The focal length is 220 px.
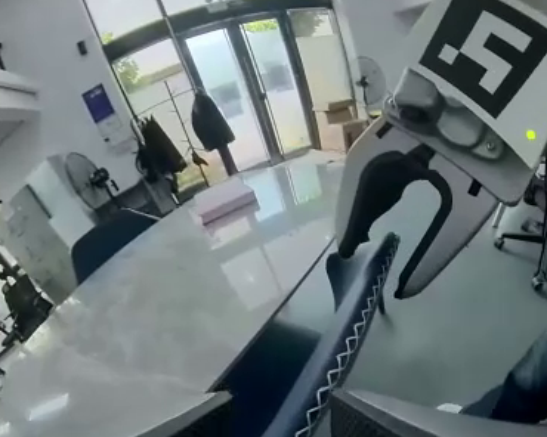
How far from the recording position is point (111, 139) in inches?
109.59

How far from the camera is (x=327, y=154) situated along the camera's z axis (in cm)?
377.9

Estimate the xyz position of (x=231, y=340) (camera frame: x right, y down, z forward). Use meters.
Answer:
(-0.056, 0.154, 0.254)

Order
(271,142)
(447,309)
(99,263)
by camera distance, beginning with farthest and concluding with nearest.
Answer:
(271,142), (447,309), (99,263)

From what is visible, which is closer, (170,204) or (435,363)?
(435,363)

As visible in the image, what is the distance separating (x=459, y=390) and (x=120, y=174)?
4.02 m

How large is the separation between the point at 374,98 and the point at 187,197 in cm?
352.9

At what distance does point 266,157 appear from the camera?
13.345 feet

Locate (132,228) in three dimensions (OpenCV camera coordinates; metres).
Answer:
(-0.562, 0.014, 0.825)

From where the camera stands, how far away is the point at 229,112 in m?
3.62

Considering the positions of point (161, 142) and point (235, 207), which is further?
point (161, 142)

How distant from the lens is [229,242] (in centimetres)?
48.0

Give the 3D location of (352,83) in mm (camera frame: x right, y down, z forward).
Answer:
(1391, -2543, 3916)

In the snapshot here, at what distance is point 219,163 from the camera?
3.80 meters

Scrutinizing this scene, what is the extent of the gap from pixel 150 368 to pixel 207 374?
0.11 m

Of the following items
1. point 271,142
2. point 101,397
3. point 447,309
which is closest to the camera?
point 101,397

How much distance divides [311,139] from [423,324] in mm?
3821

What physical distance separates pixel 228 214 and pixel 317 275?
3.047 feet

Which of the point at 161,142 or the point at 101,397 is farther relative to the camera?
the point at 161,142

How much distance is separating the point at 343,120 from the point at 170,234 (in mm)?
3743

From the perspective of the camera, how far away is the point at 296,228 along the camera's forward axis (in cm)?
45.3

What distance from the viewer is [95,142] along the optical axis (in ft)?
8.84

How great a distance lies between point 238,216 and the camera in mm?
590
